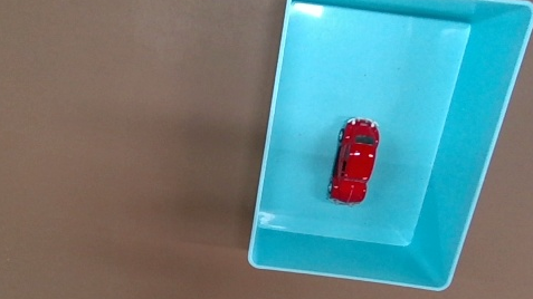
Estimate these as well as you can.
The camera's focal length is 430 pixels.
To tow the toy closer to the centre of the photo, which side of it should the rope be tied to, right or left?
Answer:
Left
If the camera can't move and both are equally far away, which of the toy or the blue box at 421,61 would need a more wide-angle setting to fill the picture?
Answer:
The blue box
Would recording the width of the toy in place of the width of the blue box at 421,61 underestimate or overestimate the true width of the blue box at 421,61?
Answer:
Underestimate
